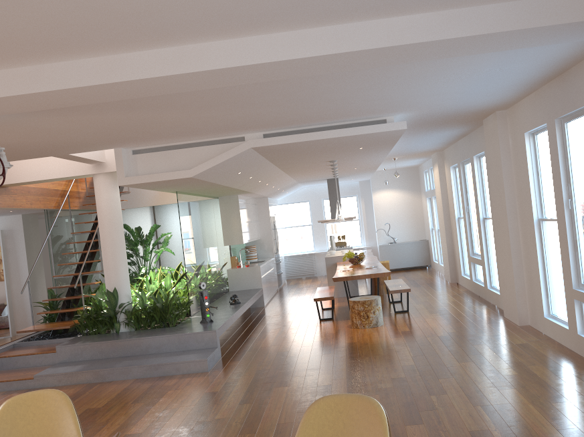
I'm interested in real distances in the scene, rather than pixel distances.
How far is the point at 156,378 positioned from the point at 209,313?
1.50 meters

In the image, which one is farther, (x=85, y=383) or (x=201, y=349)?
(x=201, y=349)

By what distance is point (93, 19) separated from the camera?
10.3 ft

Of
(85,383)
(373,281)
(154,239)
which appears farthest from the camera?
(154,239)

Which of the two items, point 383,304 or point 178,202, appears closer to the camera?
point 178,202

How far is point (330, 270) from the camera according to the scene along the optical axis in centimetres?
1187

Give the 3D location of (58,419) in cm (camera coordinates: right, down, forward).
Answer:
(-145, 125, 369)

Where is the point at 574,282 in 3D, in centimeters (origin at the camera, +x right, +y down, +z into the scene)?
(278, 63, 577)

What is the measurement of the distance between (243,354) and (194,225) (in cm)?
286

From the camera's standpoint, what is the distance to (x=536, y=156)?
6731mm

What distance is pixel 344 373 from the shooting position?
20.0 feet

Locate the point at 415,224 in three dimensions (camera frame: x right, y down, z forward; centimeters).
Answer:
(335, 15, 1598)

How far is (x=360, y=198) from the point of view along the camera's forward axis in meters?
16.6

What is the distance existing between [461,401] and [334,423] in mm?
2310

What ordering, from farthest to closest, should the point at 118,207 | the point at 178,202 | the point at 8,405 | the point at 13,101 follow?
the point at 178,202 → the point at 118,207 → the point at 13,101 → the point at 8,405

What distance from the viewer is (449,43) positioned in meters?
3.73

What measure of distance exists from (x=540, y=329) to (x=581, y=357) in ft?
4.15

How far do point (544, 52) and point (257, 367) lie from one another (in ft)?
14.5

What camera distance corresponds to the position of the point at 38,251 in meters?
12.1

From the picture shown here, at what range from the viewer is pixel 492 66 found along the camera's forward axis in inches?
191

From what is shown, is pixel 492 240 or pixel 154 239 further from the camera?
pixel 154 239

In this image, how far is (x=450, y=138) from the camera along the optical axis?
32.5ft

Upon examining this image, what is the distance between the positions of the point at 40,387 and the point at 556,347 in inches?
230
